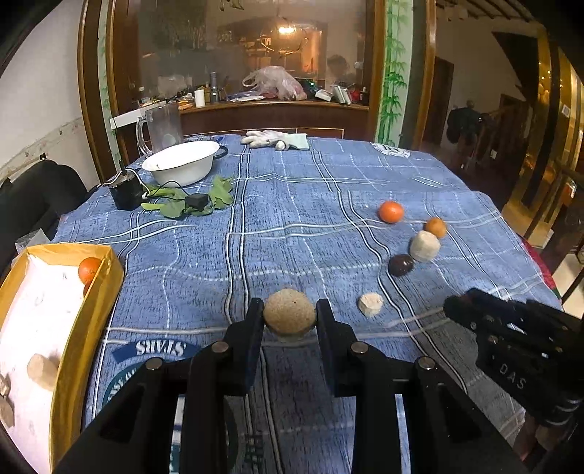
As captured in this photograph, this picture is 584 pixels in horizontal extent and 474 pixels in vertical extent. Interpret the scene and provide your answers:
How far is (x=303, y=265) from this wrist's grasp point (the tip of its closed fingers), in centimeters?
9.9

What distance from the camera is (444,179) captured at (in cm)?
42.0

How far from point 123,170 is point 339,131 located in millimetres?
814

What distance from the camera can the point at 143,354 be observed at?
14.6cm

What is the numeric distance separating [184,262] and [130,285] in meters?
0.070

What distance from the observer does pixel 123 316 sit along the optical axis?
170 mm

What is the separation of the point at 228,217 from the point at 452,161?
3.530 metres

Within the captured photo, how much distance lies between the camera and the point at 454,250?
0.252 metres

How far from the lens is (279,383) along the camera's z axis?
141 mm

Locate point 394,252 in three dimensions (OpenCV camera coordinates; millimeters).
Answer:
(124, 7, 247)

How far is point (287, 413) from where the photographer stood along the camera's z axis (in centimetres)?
12.4

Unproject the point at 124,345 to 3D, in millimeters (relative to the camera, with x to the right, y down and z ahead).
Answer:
(-149, 89, 148)

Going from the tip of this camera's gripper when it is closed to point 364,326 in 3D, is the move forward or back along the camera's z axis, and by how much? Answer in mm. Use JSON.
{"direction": "forward", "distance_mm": 47}

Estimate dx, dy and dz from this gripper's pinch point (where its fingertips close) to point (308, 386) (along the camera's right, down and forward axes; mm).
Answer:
(14, 66, 9)

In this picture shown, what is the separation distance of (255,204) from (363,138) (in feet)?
2.575

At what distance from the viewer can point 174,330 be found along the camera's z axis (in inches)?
6.59

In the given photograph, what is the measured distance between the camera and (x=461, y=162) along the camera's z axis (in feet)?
7.611

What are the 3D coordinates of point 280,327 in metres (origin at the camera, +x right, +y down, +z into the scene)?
(-0.005, 0.039, 0.106)

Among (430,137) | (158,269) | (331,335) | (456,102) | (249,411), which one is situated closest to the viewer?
(331,335)

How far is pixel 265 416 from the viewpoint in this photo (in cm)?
12.2

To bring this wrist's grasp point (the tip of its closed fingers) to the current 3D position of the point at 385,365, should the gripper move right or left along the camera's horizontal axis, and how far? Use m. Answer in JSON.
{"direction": "right", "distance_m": 0.033}

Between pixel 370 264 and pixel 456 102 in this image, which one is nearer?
pixel 370 264

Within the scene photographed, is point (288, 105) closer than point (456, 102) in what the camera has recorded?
Yes

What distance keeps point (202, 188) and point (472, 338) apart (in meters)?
0.427

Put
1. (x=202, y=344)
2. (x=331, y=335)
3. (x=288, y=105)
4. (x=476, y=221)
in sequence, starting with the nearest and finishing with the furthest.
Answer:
(x=331, y=335)
(x=202, y=344)
(x=476, y=221)
(x=288, y=105)

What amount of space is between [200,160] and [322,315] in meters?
0.328

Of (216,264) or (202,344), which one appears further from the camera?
(216,264)
